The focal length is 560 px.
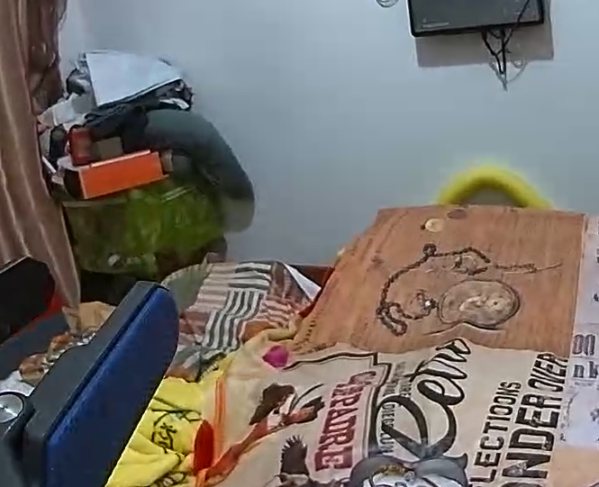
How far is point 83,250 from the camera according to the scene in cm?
199.3

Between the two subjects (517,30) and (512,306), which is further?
(517,30)

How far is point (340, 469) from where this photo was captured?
51.8 centimetres

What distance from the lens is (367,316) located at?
86.1 centimetres

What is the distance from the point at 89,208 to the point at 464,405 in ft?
5.339

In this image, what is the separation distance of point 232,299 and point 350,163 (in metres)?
0.719

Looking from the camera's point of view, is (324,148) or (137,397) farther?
(324,148)

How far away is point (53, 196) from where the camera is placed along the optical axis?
193.9 centimetres

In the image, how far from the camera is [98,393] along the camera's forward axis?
9.8 cm

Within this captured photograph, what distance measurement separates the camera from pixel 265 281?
1363 mm

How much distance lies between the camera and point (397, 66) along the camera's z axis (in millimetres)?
1654

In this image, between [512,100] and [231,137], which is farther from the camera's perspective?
[231,137]

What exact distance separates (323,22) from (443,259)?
3.584ft

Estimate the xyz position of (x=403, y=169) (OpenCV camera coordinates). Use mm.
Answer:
(338, -239, 1776)

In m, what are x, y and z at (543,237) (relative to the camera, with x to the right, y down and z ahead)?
(0.431, -0.002, 0.927)

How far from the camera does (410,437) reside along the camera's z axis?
527 mm

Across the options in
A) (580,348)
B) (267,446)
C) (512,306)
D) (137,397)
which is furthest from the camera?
(512,306)

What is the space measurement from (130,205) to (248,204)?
50.6cm

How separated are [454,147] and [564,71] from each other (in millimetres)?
417

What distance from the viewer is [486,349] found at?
0.709 meters

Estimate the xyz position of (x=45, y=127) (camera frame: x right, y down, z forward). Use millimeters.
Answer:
(-1022, -406, 2017)

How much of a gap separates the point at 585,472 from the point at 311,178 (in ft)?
5.271

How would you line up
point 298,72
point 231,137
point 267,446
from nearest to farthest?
point 267,446, point 298,72, point 231,137
